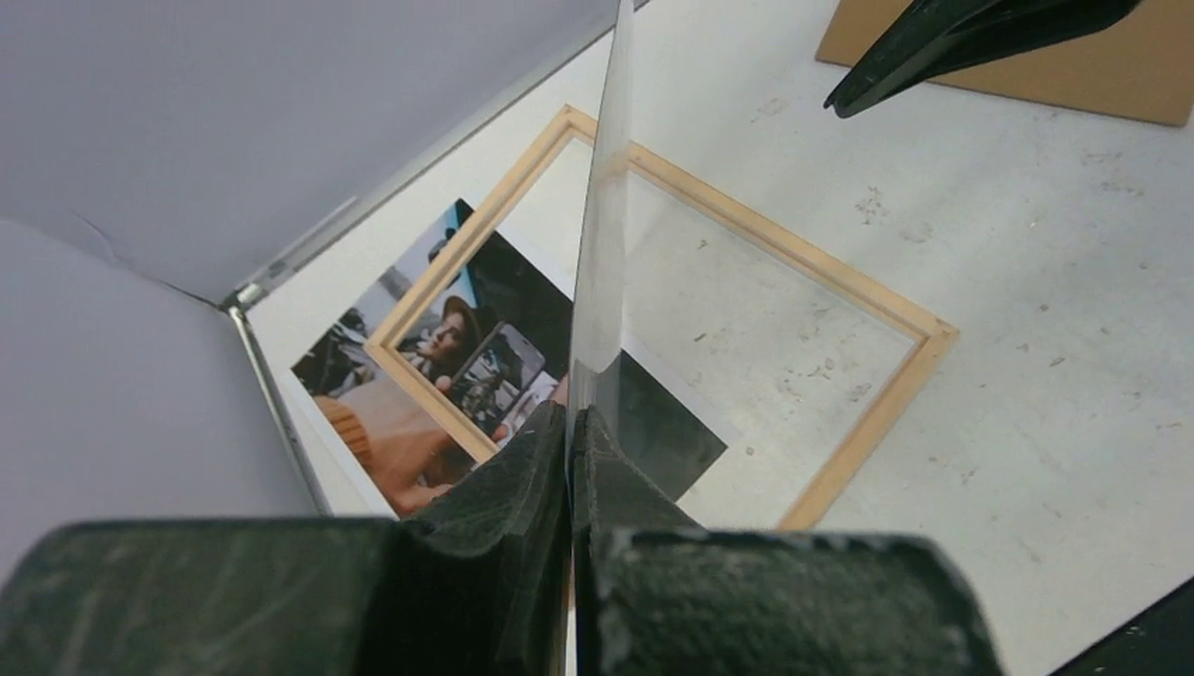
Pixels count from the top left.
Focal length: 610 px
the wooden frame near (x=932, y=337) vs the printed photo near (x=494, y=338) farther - The printed photo
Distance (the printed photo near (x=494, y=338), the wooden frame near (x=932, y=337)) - 394 millimetres
